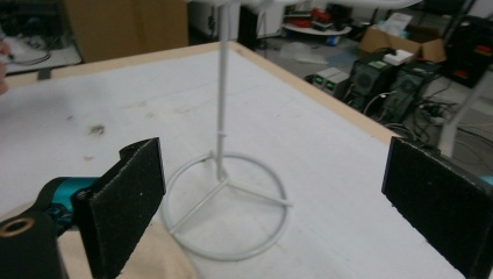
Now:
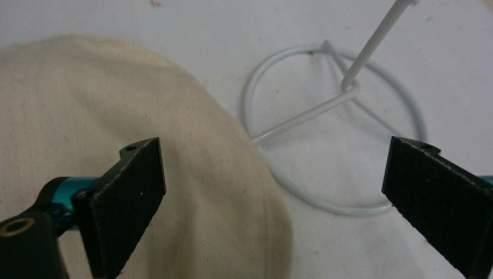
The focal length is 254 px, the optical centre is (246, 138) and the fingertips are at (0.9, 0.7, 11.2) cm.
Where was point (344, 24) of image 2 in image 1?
[223, 135]
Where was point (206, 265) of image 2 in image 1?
out of view
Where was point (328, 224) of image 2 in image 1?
[232, 270]
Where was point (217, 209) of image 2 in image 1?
out of view
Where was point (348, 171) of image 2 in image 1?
[240, 230]
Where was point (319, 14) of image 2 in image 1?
[204, 133]
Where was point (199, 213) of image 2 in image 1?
out of view
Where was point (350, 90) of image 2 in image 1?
[224, 179]
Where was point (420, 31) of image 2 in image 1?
[273, 125]
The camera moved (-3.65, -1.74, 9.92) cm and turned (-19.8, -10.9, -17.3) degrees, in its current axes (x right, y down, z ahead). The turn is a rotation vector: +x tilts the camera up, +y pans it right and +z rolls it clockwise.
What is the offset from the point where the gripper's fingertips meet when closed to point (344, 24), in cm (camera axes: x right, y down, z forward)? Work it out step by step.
Match in image 1: (223, 135)
Lens distortion: small
Without the rotation = (223, 135) rotated by (19.8, 10.9, 17.3) degrees = (287, 44)
Shift in x = 287 − 344 = -57 px
Pixels from centre = 287 − 246 = 41 px
Depth = (focal length × move right − pixels from centre × move ahead) ÷ shift = (254 × (-3.65) − 41 × 9.92) ÷ (-57) = (-927.1 − 406.72) ÷ (-57) = -1333.82 ÷ (-57) = 23.4 cm
Right of the camera ≈ 9.1 cm
Down from the camera ≈ -10.6 cm
From the fingertips = (right, down, depth) − fingertips = (9.1, -10.6, 23.4) − (0.9, 0.7, 11.2) = (8.2, -11.3, 12.2) cm
Between the fingers? no
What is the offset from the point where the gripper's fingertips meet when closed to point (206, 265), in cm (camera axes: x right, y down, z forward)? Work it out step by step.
Match in image 1: out of view, so can't triangulate
Estimated depth ≈ 10.9 cm
Right of the camera = (x − centre x) × depth ÷ focal length = (206 − 246) × 10.9 ÷ 254 = -1.7 cm
Down from the camera = (y − centre y) × depth ÷ focal length = (265 − 138) × 10.9 ÷ 254 = 5.5 cm
From the fingertips = (right, down, depth) − fingertips = (-1.7, 5.5, 10.9) − (0.9, 0.7, 11.2) = (-2.6, 4.8, -0.3) cm
Between the fingers? no
